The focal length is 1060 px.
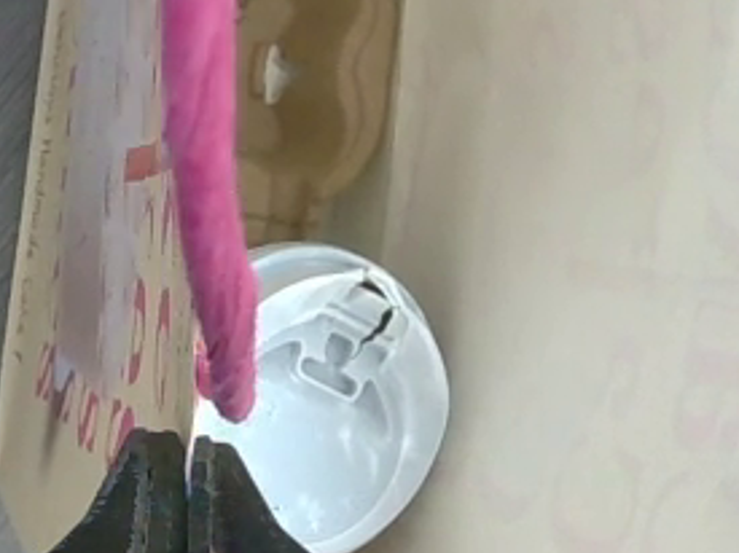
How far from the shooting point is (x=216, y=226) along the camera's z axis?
0.14m

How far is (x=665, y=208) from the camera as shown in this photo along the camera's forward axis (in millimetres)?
290

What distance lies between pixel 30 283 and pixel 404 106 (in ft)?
0.48

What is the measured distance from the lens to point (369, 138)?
37.6 centimetres

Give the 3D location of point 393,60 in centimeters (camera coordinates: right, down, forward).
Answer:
(0.7, -7.7, 38.6)

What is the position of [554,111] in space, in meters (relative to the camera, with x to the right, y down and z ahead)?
(0.053, -0.048, 0.321)

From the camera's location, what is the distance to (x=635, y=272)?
0.963 feet

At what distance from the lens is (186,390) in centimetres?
13.9

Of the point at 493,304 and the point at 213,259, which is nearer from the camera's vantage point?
the point at 213,259

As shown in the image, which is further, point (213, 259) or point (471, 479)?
point (471, 479)

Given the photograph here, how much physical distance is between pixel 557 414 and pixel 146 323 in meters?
0.17

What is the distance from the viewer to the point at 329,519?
326mm

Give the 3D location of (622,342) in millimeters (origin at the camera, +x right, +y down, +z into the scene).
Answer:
(66, 18, 294)

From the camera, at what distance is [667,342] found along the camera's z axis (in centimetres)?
28.3

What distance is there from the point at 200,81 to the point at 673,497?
19.0 cm

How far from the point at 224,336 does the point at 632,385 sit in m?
0.17

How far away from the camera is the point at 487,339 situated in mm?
337

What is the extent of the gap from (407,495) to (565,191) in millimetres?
105

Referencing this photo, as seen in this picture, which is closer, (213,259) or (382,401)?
(213,259)

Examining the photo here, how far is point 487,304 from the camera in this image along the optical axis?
1.111 feet

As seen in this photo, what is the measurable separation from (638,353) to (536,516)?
5.7cm
